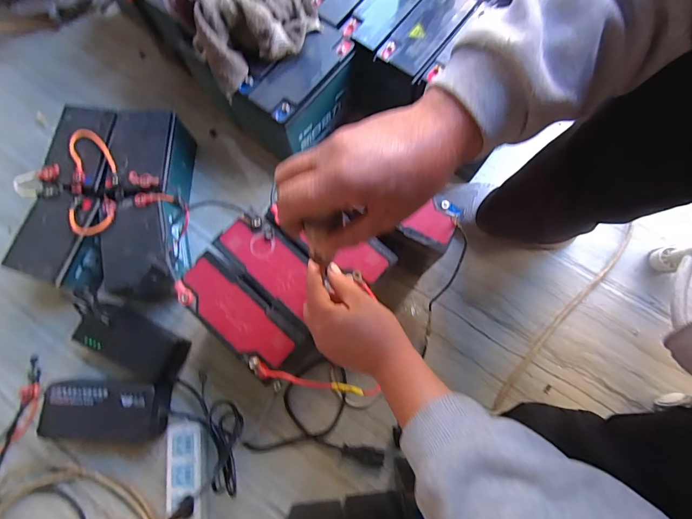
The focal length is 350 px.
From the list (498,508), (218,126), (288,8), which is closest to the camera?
(498,508)

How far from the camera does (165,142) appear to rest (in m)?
0.574

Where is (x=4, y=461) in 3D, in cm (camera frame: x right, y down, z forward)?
(-54.1, 32.0, 54.9)

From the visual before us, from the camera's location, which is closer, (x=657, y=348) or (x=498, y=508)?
(x=498, y=508)

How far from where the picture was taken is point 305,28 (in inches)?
20.22

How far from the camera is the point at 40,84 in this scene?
721 millimetres

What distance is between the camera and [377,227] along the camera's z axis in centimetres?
24.6

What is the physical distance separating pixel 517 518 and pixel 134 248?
1.824 feet

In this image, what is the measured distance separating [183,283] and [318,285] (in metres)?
0.203

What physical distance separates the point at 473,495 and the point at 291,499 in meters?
0.416

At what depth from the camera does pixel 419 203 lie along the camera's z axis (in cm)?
23.5

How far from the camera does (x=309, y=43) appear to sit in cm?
53.0

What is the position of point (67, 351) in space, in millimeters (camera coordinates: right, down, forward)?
(-481, 160, 599)

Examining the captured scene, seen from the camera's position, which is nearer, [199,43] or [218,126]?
[199,43]

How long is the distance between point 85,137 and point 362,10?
496 millimetres

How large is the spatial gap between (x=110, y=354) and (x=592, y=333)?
0.782 m

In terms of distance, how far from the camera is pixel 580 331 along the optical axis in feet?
1.897

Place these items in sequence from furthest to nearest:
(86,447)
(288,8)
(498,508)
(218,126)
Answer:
(218,126), (86,447), (288,8), (498,508)

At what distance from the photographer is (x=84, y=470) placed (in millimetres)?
537

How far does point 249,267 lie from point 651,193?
544 mm

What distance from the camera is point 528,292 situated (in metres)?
0.597

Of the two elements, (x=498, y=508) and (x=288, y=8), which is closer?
(x=498, y=508)

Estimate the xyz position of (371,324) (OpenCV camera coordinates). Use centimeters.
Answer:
(2.3, 6.0, 32.0)
